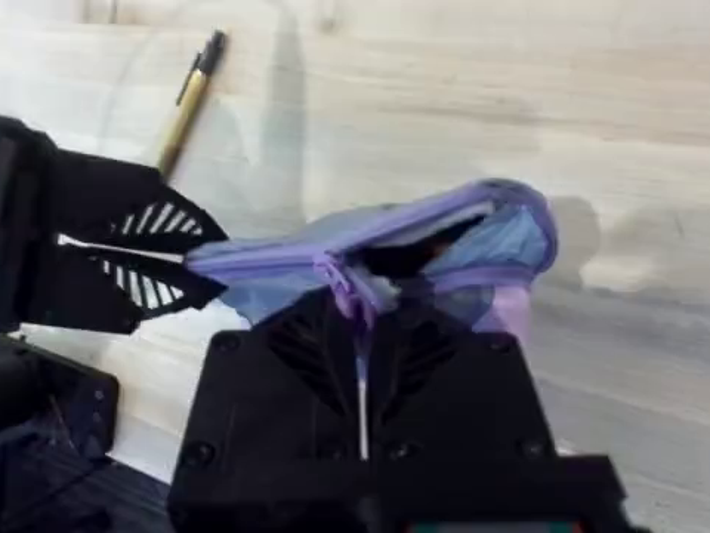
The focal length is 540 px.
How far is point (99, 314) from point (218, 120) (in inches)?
7.63

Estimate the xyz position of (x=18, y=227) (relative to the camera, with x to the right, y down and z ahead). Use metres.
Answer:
(-0.156, -0.018, 0.252)

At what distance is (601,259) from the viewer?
31.0 cm

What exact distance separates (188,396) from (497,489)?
0.37m

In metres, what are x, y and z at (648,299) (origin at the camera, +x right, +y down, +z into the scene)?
(0.164, 0.019, 0.302)

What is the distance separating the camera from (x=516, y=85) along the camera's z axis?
32.3 cm

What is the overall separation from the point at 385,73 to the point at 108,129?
0.24m

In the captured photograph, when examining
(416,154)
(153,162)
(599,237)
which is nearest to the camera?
(599,237)

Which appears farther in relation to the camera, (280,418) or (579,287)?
(579,287)

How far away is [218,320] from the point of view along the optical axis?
41.6cm

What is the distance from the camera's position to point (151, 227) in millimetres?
286

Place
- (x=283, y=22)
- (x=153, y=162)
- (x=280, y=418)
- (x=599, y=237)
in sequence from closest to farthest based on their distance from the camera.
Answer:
(x=280, y=418)
(x=599, y=237)
(x=283, y=22)
(x=153, y=162)

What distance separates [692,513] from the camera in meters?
0.30

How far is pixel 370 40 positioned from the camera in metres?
0.36

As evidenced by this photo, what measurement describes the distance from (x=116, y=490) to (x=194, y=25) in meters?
1.69

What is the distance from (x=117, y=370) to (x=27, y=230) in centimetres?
23.6

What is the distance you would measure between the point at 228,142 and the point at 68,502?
1828 millimetres

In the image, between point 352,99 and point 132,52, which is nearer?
point 352,99

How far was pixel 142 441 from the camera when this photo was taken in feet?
1.49

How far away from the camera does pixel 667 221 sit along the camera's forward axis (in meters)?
0.30

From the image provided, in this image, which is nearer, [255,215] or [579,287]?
[579,287]

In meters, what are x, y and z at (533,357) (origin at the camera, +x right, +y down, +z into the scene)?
(0.108, 0.055, 0.328)

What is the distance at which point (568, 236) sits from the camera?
1.037ft
